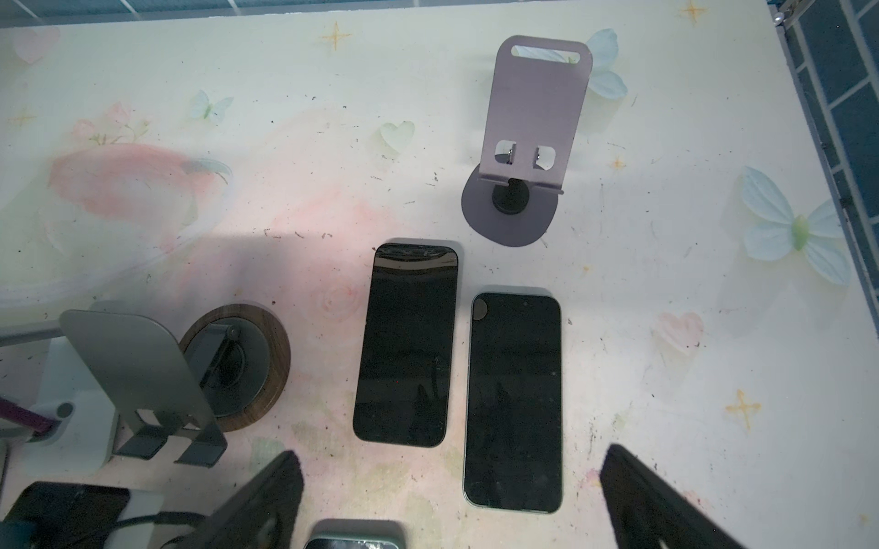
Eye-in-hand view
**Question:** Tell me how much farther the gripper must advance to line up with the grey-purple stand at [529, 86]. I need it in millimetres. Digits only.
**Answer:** 170

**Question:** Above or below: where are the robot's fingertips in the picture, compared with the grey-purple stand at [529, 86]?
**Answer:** below

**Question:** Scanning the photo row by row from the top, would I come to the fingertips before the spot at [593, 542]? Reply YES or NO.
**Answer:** YES

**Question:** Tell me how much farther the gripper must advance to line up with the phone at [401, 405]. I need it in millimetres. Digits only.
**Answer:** 112

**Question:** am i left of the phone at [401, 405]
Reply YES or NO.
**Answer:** NO

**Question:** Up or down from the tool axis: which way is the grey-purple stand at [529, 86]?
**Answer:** up

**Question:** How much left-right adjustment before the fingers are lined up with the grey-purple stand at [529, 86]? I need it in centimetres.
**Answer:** right 5.4

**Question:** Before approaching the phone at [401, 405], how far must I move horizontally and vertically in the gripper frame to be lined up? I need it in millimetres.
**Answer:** left 34, down 96

